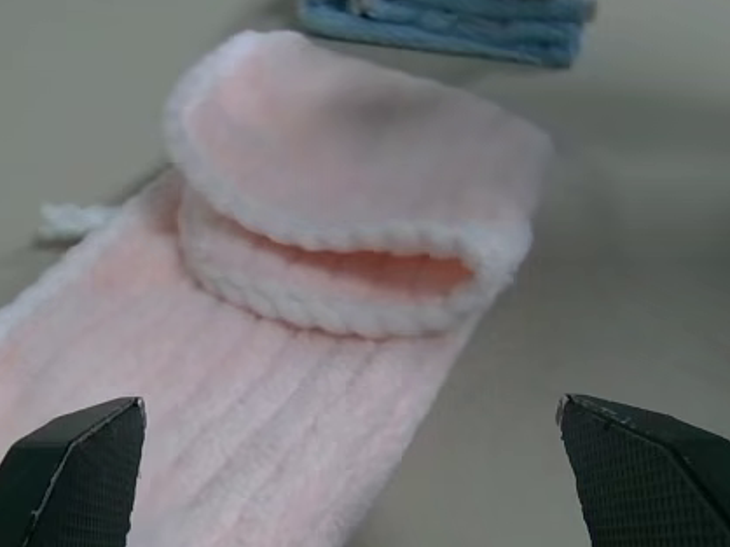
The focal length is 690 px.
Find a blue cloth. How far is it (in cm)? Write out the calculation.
Position in the image: (372, 4)
Endpoints: (298, 4), (586, 22)
Apparent size = sqrt((586 - 298)^2 + (22 - 4)^2) = 289 px
Real size: about 16.2 cm
Depth = focal length * real size / apparent size = 690 * 16.2 / 289 = 38.7 cm
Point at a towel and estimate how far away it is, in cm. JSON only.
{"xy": [346, 196], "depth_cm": 22.6}
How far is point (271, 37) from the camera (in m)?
0.274
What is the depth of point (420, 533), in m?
0.154
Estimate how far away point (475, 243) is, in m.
0.198
